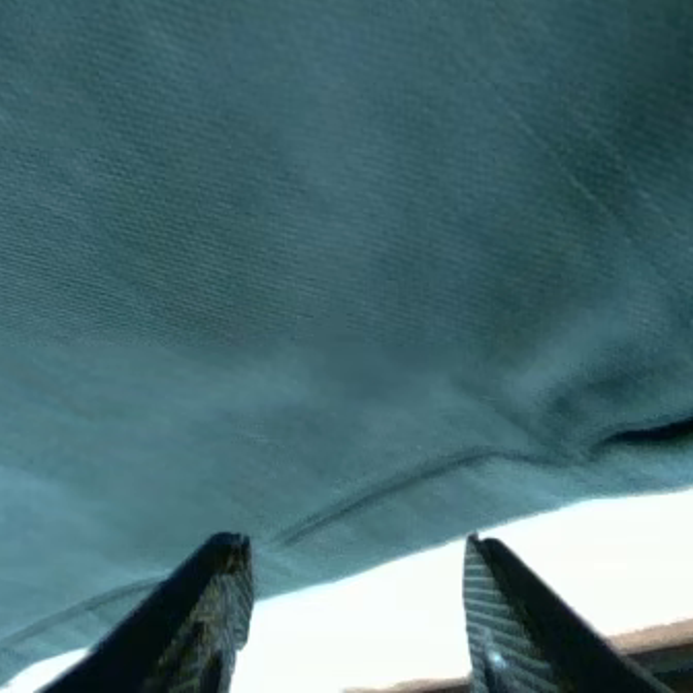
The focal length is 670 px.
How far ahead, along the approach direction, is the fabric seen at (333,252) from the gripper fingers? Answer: That'd be 0.014 meters.
